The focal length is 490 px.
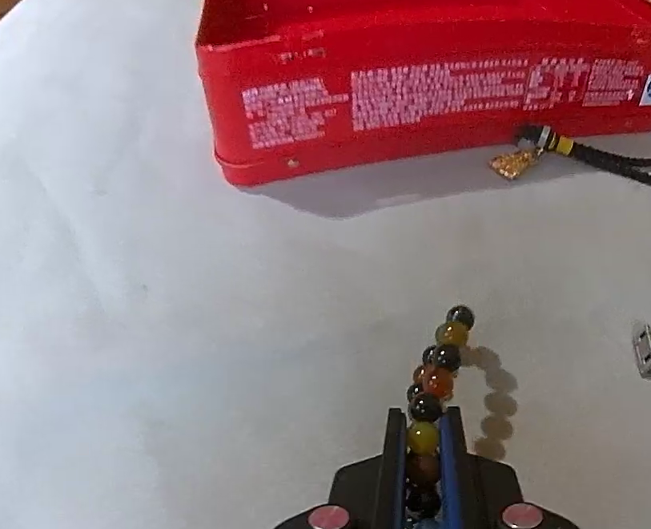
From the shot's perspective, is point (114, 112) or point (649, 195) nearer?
point (649, 195)

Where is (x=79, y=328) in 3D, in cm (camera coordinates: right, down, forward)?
(-9.6, 2.2, 17.2)

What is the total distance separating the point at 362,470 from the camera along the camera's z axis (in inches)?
3.78

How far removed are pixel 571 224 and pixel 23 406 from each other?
0.227m

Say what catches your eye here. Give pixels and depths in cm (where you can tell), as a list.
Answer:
- pale tabletop (102, 312): 17.6 cm
- bead bracelet (439, 368)

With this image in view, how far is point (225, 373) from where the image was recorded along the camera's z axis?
0.154 meters

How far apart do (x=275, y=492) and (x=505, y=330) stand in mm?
90

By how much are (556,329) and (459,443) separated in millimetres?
76

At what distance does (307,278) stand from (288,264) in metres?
0.010

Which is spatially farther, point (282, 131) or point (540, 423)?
point (282, 131)

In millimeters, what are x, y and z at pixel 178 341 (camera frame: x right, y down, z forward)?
(-51, 26, 163)

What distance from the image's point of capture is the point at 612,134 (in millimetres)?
227

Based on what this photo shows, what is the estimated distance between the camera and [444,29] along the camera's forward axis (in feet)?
0.581

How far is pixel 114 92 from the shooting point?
0.989 feet

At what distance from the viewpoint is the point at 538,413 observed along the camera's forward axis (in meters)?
0.132

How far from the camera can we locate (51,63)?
0.371 metres

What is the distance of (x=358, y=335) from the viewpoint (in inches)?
6.25

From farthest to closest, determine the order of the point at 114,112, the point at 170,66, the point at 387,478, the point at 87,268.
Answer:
the point at 170,66 → the point at 114,112 → the point at 87,268 → the point at 387,478
